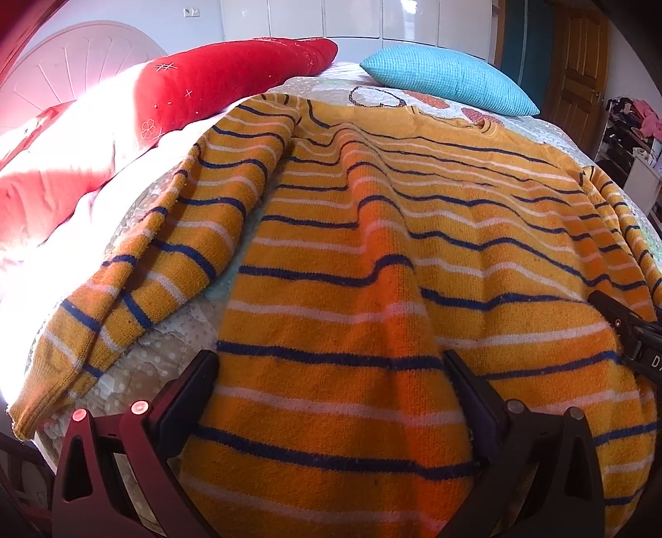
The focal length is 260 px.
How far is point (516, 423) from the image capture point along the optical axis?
53 mm

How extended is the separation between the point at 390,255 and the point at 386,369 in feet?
0.149

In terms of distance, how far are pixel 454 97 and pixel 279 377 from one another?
2.056ft

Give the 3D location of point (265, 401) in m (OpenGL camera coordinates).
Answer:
(-0.022, -0.044, -0.082)

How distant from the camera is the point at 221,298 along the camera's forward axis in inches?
4.86

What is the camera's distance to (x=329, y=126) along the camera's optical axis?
0.790 feet

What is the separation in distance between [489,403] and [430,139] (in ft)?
0.854

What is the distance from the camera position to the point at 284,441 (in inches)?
2.81

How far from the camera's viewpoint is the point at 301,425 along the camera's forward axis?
0.076 metres

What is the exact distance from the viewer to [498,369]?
0.274 ft

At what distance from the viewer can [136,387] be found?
0.085 m

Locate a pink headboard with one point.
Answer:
(70, 70)

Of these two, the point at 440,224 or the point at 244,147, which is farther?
the point at 244,147

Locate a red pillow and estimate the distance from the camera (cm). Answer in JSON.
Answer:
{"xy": [232, 83], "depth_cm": 38.0}

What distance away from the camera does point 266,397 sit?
83 millimetres

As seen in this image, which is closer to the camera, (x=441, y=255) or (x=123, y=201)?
(x=441, y=255)

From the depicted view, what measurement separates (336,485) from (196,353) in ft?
0.268

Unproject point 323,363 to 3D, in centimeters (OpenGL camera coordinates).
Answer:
(-0.2, -3.2, -9.2)

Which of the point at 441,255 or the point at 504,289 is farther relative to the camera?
the point at 441,255
